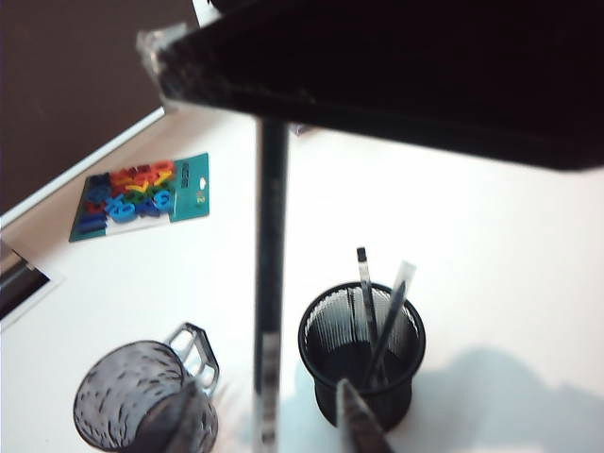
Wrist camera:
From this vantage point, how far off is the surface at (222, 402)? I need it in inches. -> 15.1 inches
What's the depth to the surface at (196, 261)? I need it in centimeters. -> 49.7 centimeters
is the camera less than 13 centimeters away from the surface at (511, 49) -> yes
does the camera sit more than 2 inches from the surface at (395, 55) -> yes
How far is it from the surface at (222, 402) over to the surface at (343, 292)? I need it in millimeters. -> 156 millimeters
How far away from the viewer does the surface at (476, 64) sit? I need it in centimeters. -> 7.4 centimeters
